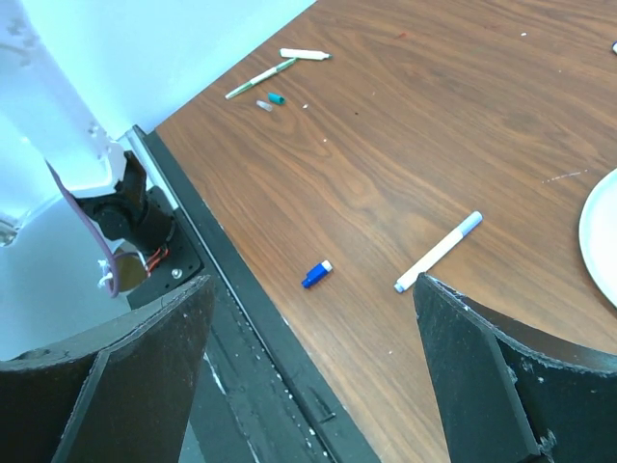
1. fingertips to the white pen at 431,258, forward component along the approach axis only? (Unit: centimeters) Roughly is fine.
About 16 cm
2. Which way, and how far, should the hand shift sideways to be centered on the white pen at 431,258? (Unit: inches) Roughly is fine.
Right 5 in
